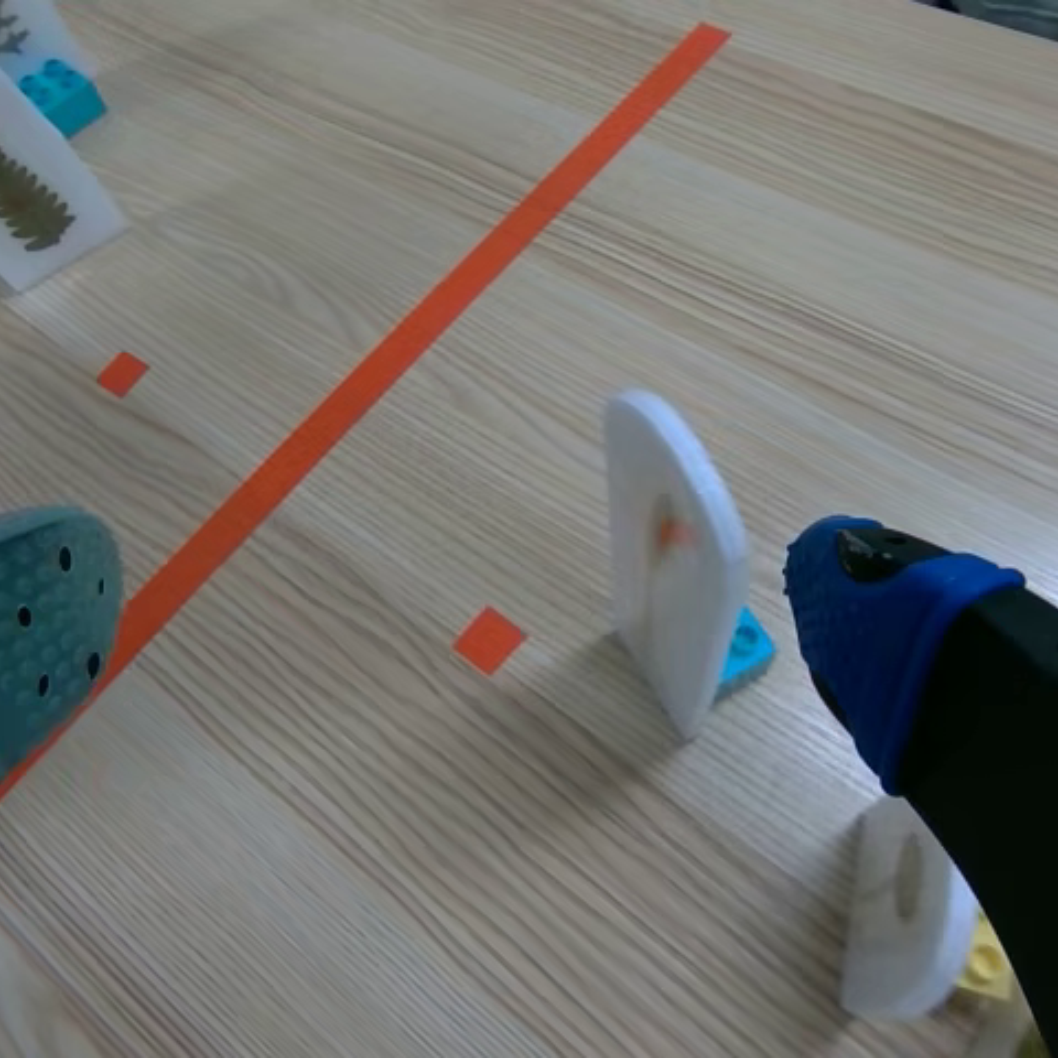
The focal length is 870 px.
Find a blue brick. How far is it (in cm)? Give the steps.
Position in the image: (60, 93)
Opposite edges: (39, 69), (92, 122)
Span in pixels = sqrt((92 - 39)^2 + (122 - 69)^2) = 75 px
Actual span ≈ 4.0 cm
Distance from the camera = focal length * actual span / span in pixels = 870 * 4.0 / 75 = 46.4 cm
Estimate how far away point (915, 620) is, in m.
0.088
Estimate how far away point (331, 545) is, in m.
0.331
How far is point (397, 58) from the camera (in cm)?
46.6
